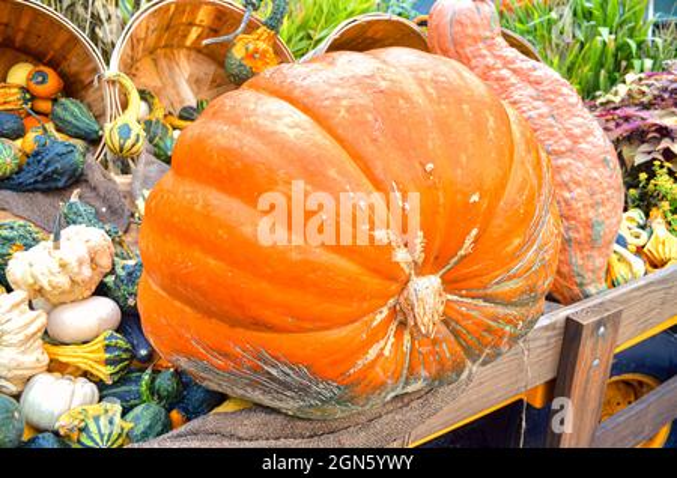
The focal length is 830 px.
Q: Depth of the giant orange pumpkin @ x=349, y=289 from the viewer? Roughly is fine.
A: The giant orange pumpkin @ x=349, y=289 sits 1.1 m from the camera.
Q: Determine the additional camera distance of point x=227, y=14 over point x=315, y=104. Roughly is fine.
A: Seen from the camera, point x=227, y=14 lies further off than point x=315, y=104 by about 1.0 m.
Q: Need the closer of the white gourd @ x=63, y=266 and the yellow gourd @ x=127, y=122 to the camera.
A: Of the white gourd @ x=63, y=266 and the yellow gourd @ x=127, y=122, the shallower in depth is the white gourd.
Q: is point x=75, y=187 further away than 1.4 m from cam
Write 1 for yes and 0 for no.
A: 1
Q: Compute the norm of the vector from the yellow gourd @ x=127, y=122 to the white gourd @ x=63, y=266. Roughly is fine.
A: The yellow gourd @ x=127, y=122 and the white gourd @ x=63, y=266 are 0.6 m apart.
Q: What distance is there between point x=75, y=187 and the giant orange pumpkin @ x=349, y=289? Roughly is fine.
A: The actual distance between point x=75, y=187 and the giant orange pumpkin @ x=349, y=289 is close to 0.9 m.
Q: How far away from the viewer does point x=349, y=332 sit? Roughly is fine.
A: The estimated depth of point x=349, y=332 from the camera is 1.1 m.
